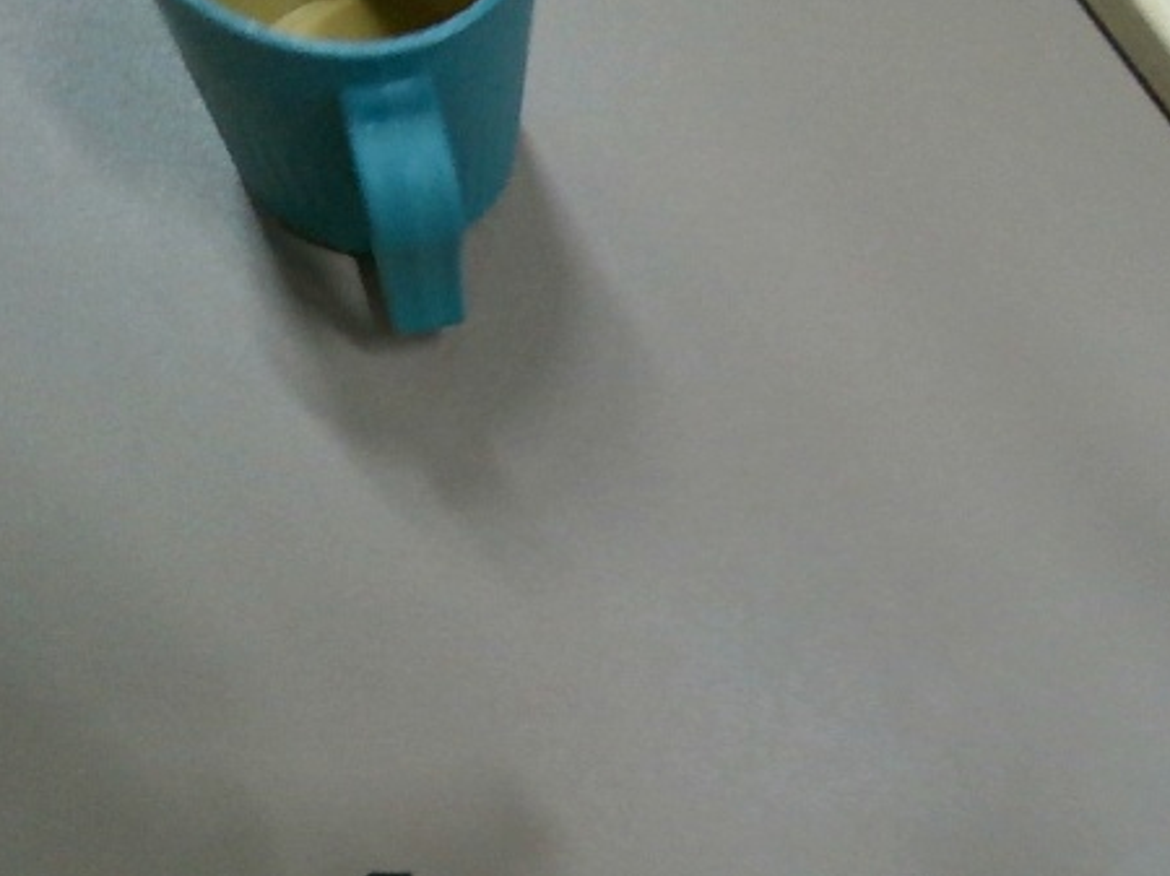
the handle located at (393, 120) - width (cm): 2
the handle located at (393, 120) depth value (cm): 19
